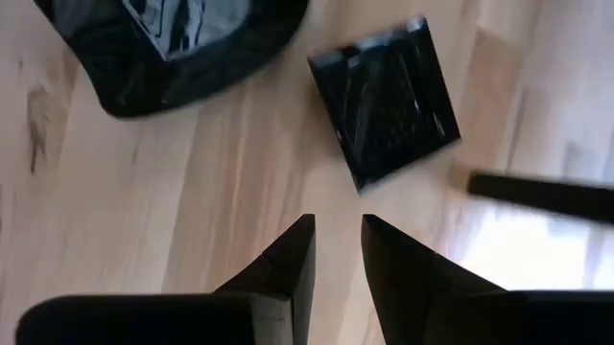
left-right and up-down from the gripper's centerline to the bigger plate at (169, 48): Left: 0.066 m, up: 0.059 m
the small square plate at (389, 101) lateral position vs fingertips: Right: 0.026 m
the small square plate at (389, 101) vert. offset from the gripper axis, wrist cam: Up: 0.036 m
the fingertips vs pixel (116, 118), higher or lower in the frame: Lower
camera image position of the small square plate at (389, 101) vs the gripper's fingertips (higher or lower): Higher
